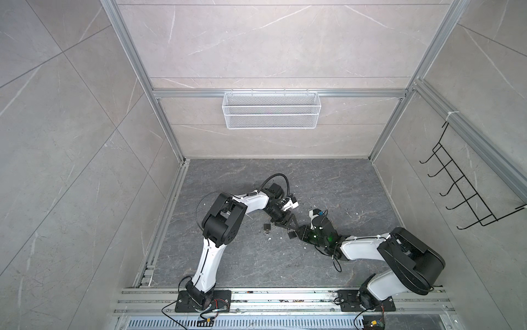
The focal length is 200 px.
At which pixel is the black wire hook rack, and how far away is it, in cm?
(484, 216), 59.4 cm
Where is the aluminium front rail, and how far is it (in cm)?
(251, 309), 74.2 cm
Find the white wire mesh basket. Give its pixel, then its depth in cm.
(240, 112), 90.3 cm
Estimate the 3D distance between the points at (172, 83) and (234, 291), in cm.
93.4
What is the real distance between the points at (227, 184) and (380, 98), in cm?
89.8
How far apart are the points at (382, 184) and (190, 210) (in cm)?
107.8
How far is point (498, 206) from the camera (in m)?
0.597
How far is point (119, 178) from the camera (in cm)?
75.3
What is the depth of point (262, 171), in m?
1.170
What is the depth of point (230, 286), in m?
0.789
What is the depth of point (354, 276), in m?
0.815
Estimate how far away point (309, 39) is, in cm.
77.9
